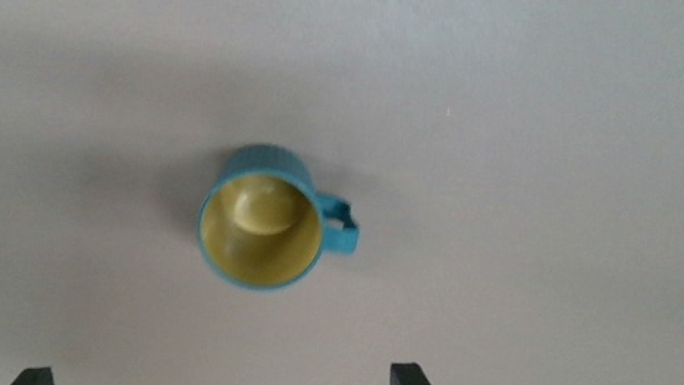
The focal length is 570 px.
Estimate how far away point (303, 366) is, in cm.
48.5
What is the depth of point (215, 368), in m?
0.490
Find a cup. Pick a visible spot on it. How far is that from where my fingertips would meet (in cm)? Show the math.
Where the fingertips would meet: pixel (223, 375), depth ≈ 16.4 cm
Cup: pixel (267, 225), depth ≈ 44.4 cm
Forward = object depth - fingertip depth = 44.4 - 16.4 = 28.0 cm
Right of the fingertips ≈ 1.7 cm
Down from the fingertips ≈ -1.5 cm
Distance = sqrt(forward^2 + right^2 + down^2) = sqrt(28.0^2 + 1.7^2 + (-1.5)^2) = 28.1 cm
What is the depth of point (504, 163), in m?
0.433
